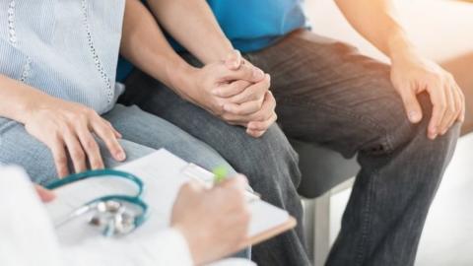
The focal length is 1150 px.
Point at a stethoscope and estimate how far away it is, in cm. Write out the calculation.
Pixel: (108, 204)
Edges: (46, 184), (146, 217)
Apparent span = √((146 - 46)² + (217 - 184)²) = 105 px
Physical span ≈ 13.8 cm
Distance from the camera = focal length × physical span / apparent span = 1150 × 13.8 / 105 = 151.1 cm
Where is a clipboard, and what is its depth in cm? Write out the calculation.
Pixel: (157, 200)
Edges: (56, 196), (295, 220)
Apparent span = √((295 - 56)² + (220 - 196)²) = 240 px
Physical span ≈ 32.8 cm
Distance from the camera = focal length × physical span / apparent span = 1150 × 32.8 / 240 = 157.2 cm
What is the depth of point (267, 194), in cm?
198.1
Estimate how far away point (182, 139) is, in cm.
191.4
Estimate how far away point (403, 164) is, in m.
2.114
